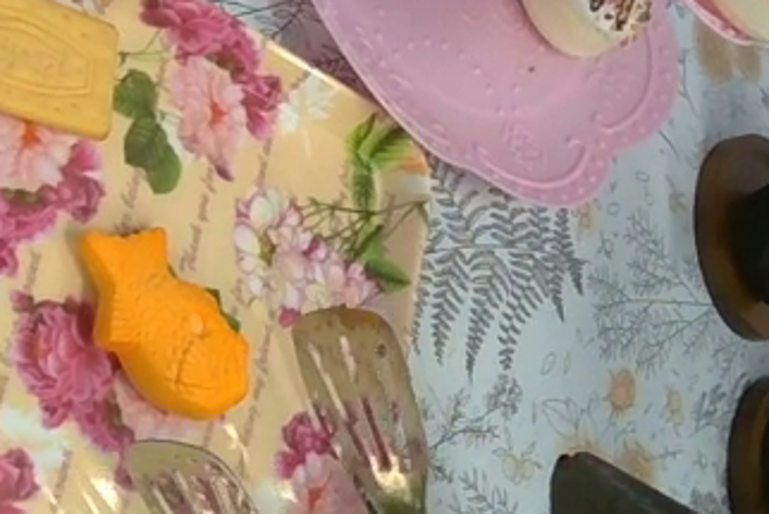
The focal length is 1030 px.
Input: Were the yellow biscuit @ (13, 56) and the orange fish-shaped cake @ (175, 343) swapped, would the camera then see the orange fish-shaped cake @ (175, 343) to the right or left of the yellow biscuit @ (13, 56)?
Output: left
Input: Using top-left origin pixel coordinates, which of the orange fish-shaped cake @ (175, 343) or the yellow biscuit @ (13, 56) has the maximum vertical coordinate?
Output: the orange fish-shaped cake
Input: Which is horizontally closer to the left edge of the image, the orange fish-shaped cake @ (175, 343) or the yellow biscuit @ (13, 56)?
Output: the yellow biscuit
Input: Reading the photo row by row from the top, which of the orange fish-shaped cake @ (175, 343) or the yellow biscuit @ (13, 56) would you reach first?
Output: the yellow biscuit
